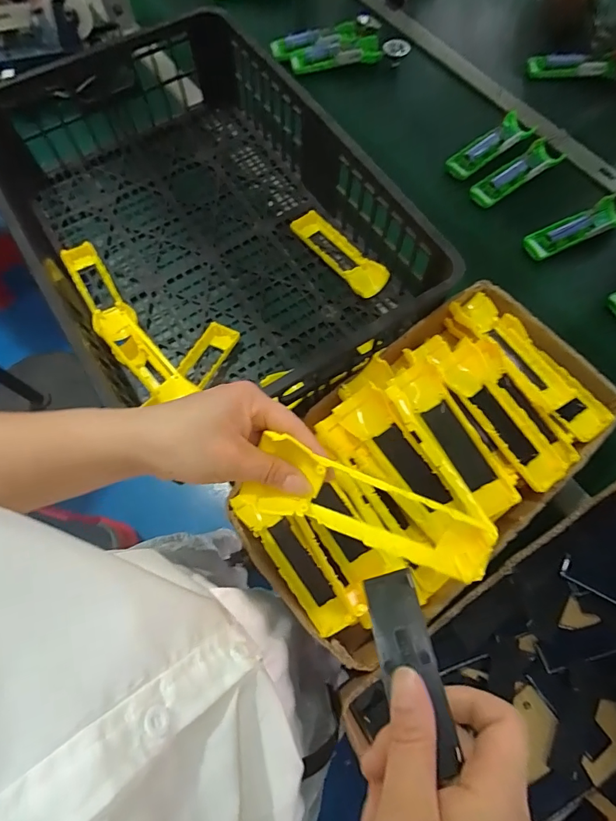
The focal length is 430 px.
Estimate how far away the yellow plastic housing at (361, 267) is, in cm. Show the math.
Opposite edges: (303, 214), (381, 291)
Real size ~ 15.8 cm
Apparent size = sqrt((381 - 303)**2 + (291 - 214)**2) = 110 px
Distance from the camera = focal length * real size / apparent size = 430 * 15.8 / 110 = 61.8 cm
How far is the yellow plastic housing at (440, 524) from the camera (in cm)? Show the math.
Opposite edges: (244, 484), (487, 565)
Real size ~ 16.8 cm
Apparent size = sqrt((487 - 244)**2 + (565 - 484)**2) = 256 px
Distance from the camera = focal length * real size / apparent size = 430 * 16.8 / 256 = 28.2 cm
